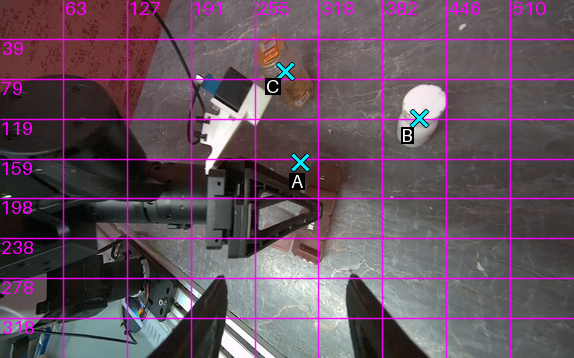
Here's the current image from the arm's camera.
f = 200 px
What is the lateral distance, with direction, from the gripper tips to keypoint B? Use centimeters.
Right by 11.9 centimeters

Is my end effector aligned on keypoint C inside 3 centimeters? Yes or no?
No

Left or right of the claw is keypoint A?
Right

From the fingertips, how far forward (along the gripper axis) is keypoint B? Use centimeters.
Roughly 11.2 centimeters

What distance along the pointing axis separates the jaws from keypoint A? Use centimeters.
Roughly 21.1 centimeters

